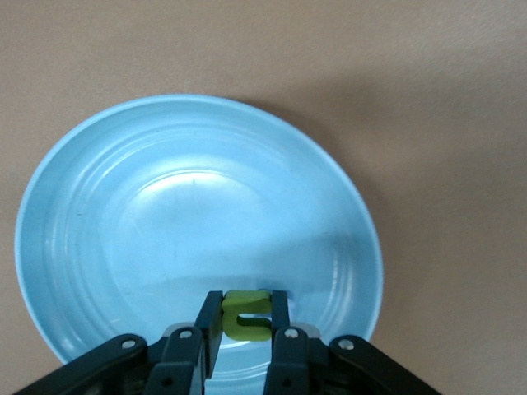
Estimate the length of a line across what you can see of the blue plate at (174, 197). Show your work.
Real size: about 18.3 cm
Edges: (15, 236), (366, 209)
Size in the image = sqrt((366 - 15)^2 + (236 - 209)^2) = 352 px
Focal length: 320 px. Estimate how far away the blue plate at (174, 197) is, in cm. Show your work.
Distance = focal length * real size / size in the image = 320 * 18.3 / 352 = 16.6 cm
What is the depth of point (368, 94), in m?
0.164
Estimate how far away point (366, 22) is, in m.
0.155
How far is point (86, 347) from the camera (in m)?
0.197
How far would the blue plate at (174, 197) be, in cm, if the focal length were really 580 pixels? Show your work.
Distance = focal length * real size / size in the image = 580 * 18.3 / 352 = 30.2 cm
